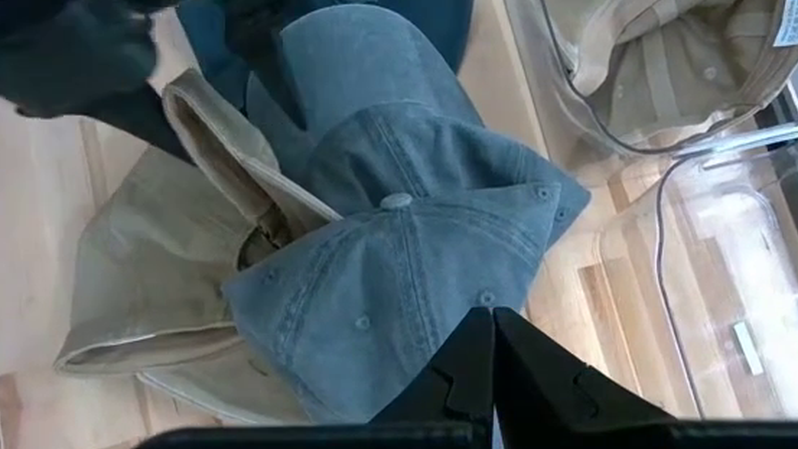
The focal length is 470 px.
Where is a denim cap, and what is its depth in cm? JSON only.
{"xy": [349, 306], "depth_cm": 22.8}
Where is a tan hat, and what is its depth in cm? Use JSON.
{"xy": [683, 51], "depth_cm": 35.0}
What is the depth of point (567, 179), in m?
0.307
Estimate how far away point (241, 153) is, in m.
0.250
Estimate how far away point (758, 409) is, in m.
0.346
